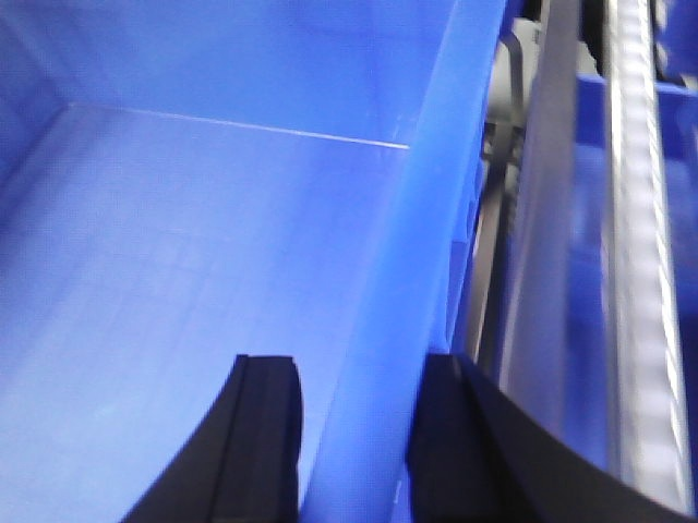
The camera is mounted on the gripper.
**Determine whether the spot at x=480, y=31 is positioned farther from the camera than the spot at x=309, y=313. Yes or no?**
No.

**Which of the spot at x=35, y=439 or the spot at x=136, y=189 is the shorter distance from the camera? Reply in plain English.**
The spot at x=35, y=439 is closest.

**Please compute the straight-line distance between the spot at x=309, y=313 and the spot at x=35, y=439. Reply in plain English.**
Best guess: 14.8 cm.

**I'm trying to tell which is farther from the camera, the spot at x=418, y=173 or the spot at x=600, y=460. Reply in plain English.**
It would be the spot at x=600, y=460.

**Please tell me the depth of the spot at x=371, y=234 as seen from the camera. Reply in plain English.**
Roughly 31.4 cm.

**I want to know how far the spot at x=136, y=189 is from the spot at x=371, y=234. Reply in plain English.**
Roughly 15.4 cm.

